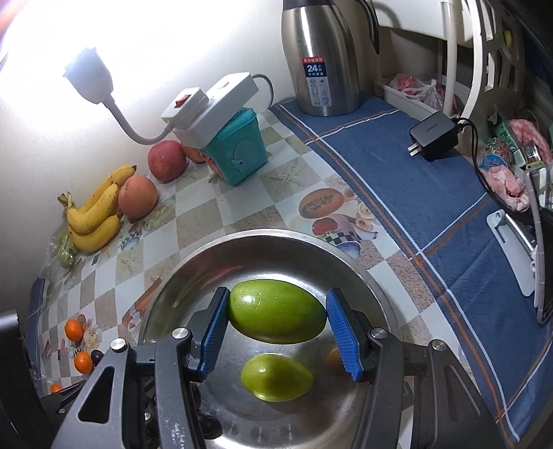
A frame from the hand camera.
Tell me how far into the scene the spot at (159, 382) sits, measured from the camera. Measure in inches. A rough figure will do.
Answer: 2
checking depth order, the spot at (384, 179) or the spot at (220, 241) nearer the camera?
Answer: spot at (220, 241)
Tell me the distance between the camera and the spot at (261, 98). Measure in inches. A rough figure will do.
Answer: 16
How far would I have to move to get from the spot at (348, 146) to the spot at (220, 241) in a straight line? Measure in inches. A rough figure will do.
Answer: 9
